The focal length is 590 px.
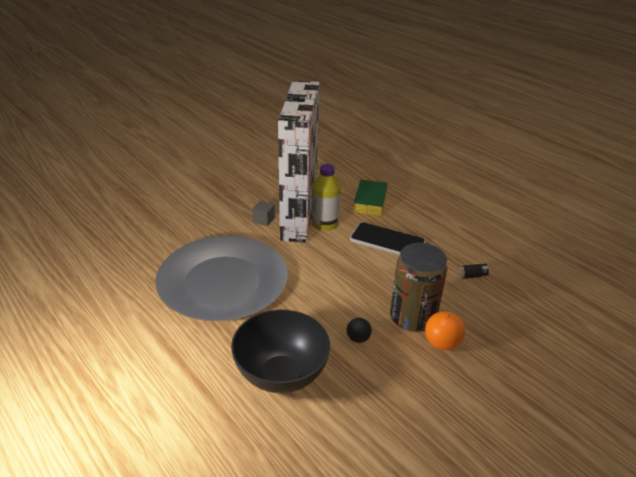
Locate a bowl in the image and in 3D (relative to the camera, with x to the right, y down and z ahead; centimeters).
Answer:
(280,350), at (-6.2, 18.7, 98.1)

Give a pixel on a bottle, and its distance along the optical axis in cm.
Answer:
(326, 200), 122.1 cm

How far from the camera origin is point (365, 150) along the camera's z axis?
156.5 cm

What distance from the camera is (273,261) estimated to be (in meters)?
1.16

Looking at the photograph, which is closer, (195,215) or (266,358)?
(266,358)

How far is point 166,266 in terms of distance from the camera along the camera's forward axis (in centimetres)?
113.3

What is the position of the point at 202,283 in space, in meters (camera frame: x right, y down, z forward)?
(-0.221, 0.086, 1.114)

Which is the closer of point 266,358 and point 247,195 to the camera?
point 266,358

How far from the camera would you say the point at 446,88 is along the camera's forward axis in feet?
6.26

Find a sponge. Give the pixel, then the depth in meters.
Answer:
[370,197], 1.323 meters

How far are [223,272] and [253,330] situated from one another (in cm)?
21.0

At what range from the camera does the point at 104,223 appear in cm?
126.8

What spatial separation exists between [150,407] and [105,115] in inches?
42.83

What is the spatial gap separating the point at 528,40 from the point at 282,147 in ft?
5.23

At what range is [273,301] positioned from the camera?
1060mm

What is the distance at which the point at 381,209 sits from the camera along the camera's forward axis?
130.7 cm

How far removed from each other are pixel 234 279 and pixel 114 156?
608 mm

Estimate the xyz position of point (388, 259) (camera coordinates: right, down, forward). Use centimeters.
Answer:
(14.1, 4.3, 119.4)

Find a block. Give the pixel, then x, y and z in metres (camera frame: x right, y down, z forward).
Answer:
[263,213], at (-0.117, -0.054, 1.259)

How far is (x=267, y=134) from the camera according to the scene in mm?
1625
